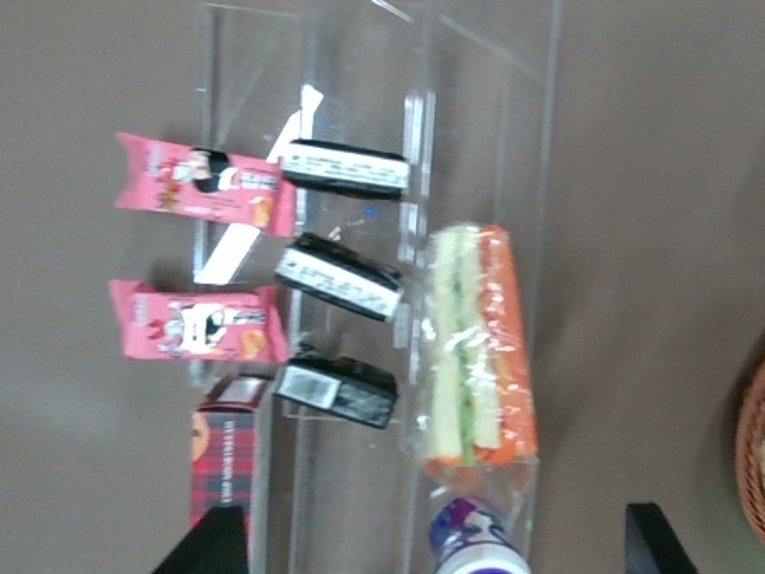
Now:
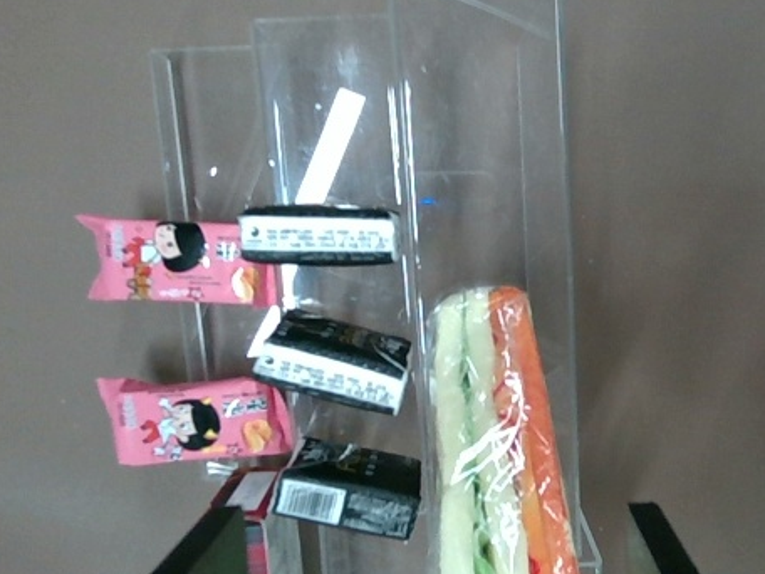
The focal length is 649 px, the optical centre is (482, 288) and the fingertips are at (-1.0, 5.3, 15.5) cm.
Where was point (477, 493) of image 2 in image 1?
[463, 363]
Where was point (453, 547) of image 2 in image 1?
[444, 395]
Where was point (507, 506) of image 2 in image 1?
[486, 373]
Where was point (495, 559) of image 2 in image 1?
[475, 407]
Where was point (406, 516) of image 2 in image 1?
[386, 407]
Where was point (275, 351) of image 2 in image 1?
[298, 257]
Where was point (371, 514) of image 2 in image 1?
[357, 403]
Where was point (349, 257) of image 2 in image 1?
[369, 188]
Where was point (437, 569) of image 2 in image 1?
[424, 416]
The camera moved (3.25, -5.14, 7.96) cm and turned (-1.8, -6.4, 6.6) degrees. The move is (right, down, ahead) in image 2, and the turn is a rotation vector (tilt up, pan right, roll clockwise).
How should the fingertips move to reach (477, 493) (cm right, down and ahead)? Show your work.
In image 1: (463, 363)
Lens distortion: small
With the camera's turn undone = (463, 363) rotated by (1.8, 6.4, -6.6) degrees = (543, 340)
Parallax in y = 340 − 493 = -153 px
Pixels from centre = 340 − 288 = 52 px
Depth = (focal length × move down − pixels from centre × move ahead) / parallax = (649 × (-5.14) − 52 × 7.96) / (-153) = (-3335.86 − 413.92) / (-153) = -3749.78 / (-153) = 24.5 cm
Right of the camera = (x − centre x) × depth / focal length = (477 − 482) × 24.5 / 649 = -0.2 cm
Down from the camera = (y − centre y) × depth / focal length = (493 − 288) × 24.5 / 649 = 7.7 cm
Offset = (right, down, depth) − fingertips = (-0.2, 7.7, 24.5) − (-1.0, 5.3, 15.5) = (0.8, 2.4, 9.0) cm
If I closed now, would that point be between the fingertips? no
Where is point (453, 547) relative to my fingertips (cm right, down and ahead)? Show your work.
In image 1: (444, 395)
Lens distortion: small
With the camera's turn undone = (444, 395) rotated by (1.8, 6.4, -6.6) degrees = (528, 374)
Parallax in y = 374 − 547 = -173 px
Pixels from centre = 374 − 288 = 86 px
Depth = (focal length × move down − pixels from centre × move ahead) / parallax = (649 × (-5.14) − 86 × 7.96) / (-173) = (-3335.86 − 684.56) / (-173) = -4020.42 / (-173) = 23.2 cm
Right of the camera = (x − centre x) × depth / focal length = (453 − 482) × 23.2 / 649 = -1.0 cm
Down from the camera = (y − centre y) × depth / focal length = (547 − 288) × 23.2 / 649 = 9.3 cm
Offset = (right, down, depth) − fingertips = (-1.0, 9.3, 23.2) − (-1.0, 5.3, 15.5) = (0.0, 4.0, 7.7) cm
If I closed now, would that point be between the fingertips? no
